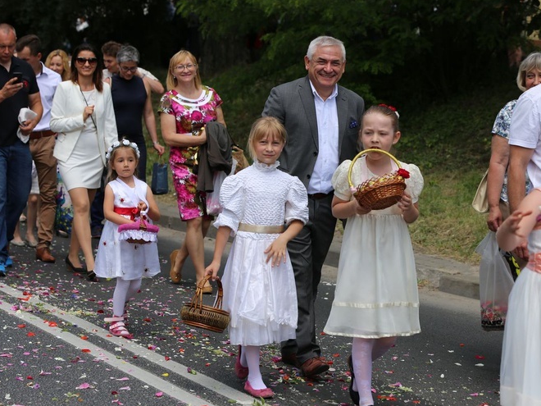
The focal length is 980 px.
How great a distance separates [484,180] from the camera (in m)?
6.80

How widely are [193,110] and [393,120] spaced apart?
148 inches

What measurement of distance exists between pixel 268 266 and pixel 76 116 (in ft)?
14.3

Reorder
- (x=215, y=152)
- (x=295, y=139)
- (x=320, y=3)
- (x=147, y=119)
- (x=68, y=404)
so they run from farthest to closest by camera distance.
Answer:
(x=320, y=3) > (x=147, y=119) > (x=215, y=152) > (x=295, y=139) > (x=68, y=404)

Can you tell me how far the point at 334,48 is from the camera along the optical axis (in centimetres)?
620

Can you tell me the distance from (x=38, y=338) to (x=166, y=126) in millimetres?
2816

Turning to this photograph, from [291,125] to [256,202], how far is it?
720 mm

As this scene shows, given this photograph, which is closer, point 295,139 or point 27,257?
point 295,139

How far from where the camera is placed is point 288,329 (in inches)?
225

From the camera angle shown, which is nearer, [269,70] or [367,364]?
[367,364]

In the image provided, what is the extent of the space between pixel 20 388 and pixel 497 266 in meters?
3.08

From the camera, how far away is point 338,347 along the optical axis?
7015 mm

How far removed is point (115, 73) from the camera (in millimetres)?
10958

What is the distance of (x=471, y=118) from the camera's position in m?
15.5

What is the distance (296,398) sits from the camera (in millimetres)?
5644

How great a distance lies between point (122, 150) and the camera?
7572 millimetres

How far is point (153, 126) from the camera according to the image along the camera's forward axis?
10.8 m

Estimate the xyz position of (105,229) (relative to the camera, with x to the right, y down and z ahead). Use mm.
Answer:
(-1240, 197, 7378)

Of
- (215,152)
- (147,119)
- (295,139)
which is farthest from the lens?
(147,119)

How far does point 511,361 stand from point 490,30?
35.4 feet

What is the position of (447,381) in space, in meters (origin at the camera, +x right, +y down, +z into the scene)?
(1.13, 1.14, 6.22)

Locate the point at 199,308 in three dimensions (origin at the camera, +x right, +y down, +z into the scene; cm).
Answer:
(-40, 60, 560)
